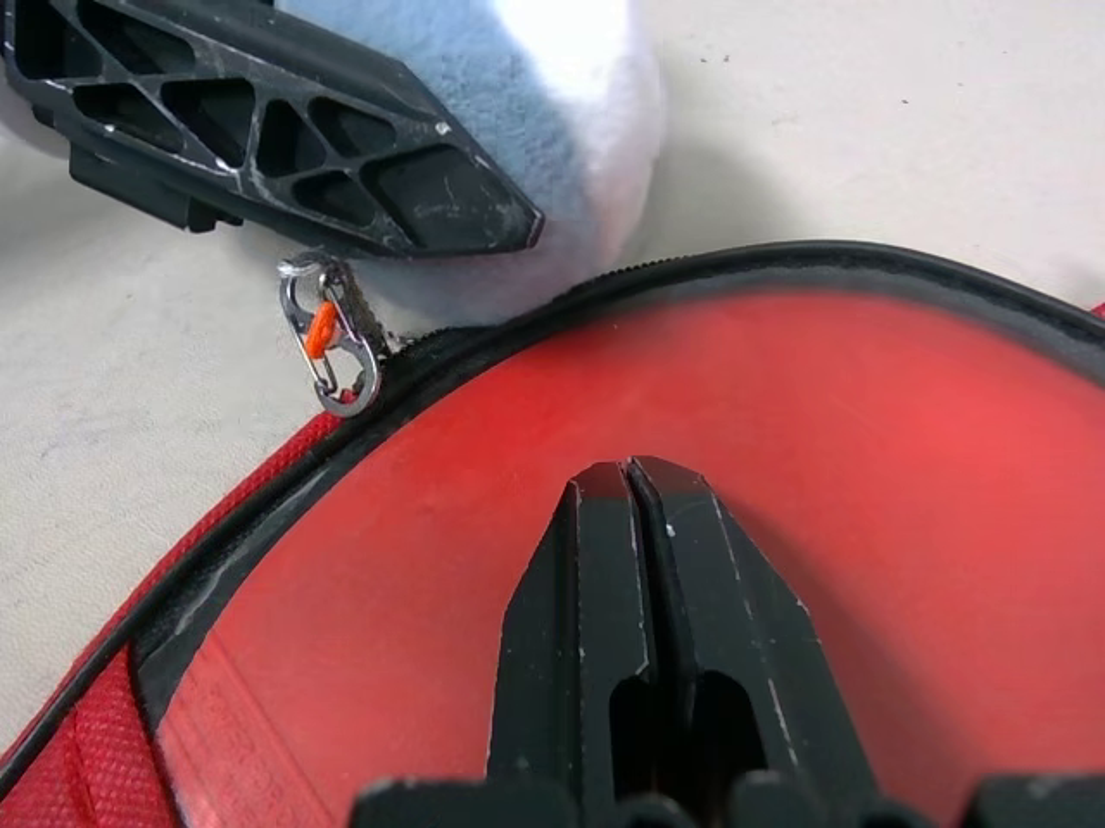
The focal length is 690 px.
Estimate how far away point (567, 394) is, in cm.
11.6
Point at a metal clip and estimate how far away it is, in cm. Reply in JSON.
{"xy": [335, 285], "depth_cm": 11.6}
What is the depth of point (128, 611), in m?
0.106
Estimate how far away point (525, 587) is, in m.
0.073
